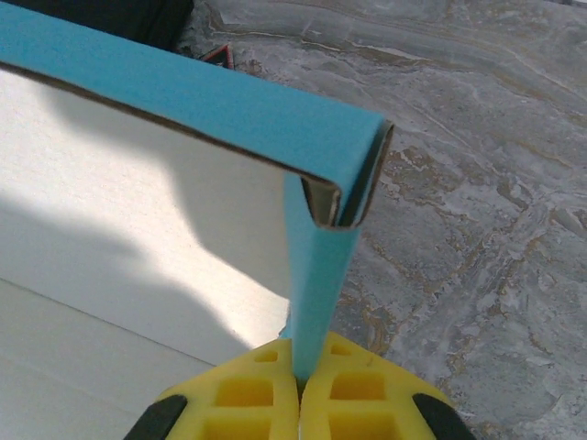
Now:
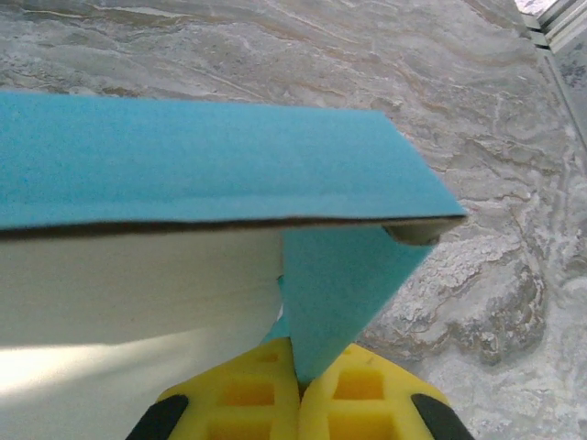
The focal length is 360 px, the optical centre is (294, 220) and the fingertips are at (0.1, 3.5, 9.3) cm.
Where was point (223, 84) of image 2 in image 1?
[435, 126]
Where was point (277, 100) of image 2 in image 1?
[486, 153]
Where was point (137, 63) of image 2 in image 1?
[366, 93]
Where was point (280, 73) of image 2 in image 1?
[500, 128]
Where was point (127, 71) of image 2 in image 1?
[356, 98]
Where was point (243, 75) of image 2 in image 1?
[459, 122]
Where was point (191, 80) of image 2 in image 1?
[407, 116]
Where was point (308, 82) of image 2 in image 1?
[530, 144]
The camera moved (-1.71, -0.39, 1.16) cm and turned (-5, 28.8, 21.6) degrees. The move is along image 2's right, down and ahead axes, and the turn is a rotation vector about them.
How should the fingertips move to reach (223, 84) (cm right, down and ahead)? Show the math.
In image 1: (435, 126)
Lens distortion: small, but the point shifts too little to triangulate reliably
Depth ≈ 28.2 cm
Right of the camera = (x - centre x) * depth / focal length = (223 - 294) * 28.2 / 360 = -5.6 cm
Down from the camera = (y - centre y) * depth / focal length = (84 - 220) * 28.2 / 360 = -10.7 cm
From the fingertips = (right, down, depth) - fingertips = (-5.6, -10.7, 28.2) - (0.1, 3.5, 9.3) = (-5.7, -14.2, 18.9) cm
Is that point where the fingertips would close? no
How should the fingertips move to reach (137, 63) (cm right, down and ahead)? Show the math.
In image 1: (366, 93)
Lens distortion: small, but the point shifts too little to triangulate reliably
Depth ≈ 26.5 cm
Right of the camera ≈ -11.8 cm
Down from the camera ≈ -11.7 cm
From the fingertips = (right, down, depth) - fingertips = (-11.8, -11.7, 26.5) - (0.1, 3.5, 9.3) = (-11.9, -15.2, 17.2) cm
Is that point where the fingertips would close? no
